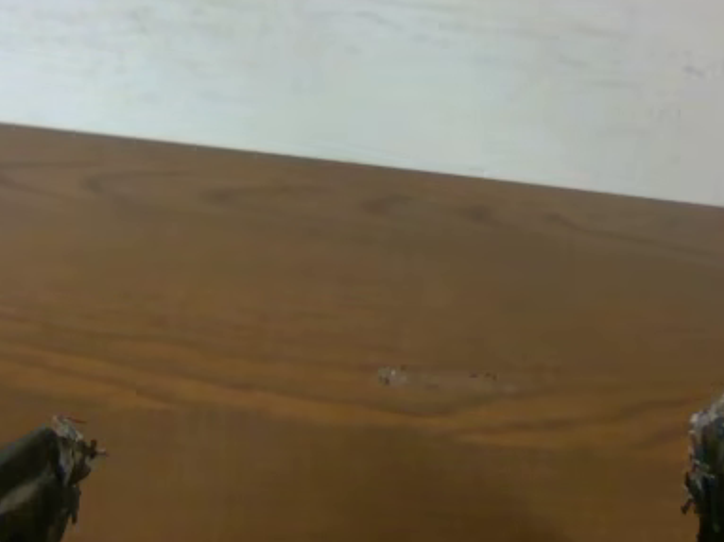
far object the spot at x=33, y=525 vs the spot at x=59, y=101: The spot at x=59, y=101
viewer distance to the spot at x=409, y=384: 36 centimeters
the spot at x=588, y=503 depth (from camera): 30 centimeters
